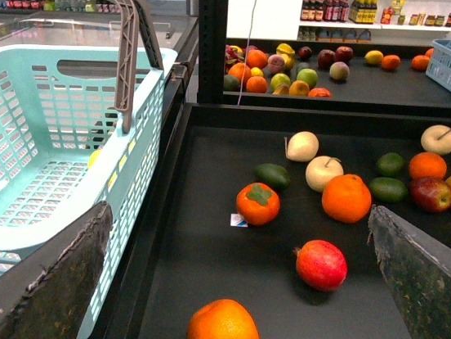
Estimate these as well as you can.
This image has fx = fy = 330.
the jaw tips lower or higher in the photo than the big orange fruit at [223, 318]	Higher.
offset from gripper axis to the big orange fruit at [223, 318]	Right: 1 centimetre and down: 34 centimetres.
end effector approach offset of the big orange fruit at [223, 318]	18 centimetres.
